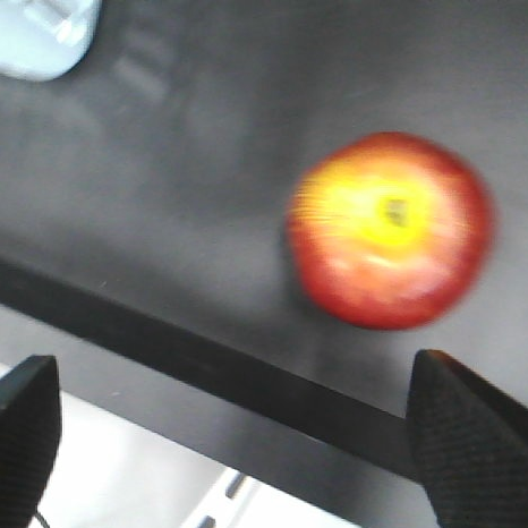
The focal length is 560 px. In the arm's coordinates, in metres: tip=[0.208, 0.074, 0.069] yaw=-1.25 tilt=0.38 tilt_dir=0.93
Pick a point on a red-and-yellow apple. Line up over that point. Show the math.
Red-and-yellow apple: pixel (390, 230)
Spot straight below the gripper: (298, 301)
Gap right in the picture ≈ 0.036 m
Gap up in the picture ≈ 0.035 m
Picture right, in the arm's axes = (cos(yaw), sin(yaw)) = (cos(-1.25), sin(-1.25)) = (0.315, -0.949)
Picture up, in the arm's axes = (-sin(yaw), cos(yaw)) = (0.949, 0.315)
Move = gap right * picture right + gap up * picture up = 0.036 * (0.315, -0.949) + 0.035 * (0.949, 0.315) = (0.045, -0.023) m
New position = tip + move = (0.208, 0.074) + (0.045, -0.023) = (0.253, 0.051) m
Distance to move = sqrt(0.045^2 + (-0.023)^2) = 0.051 m
Already lined up (within 0.02 m)? 0.051 >= 0.02, so no
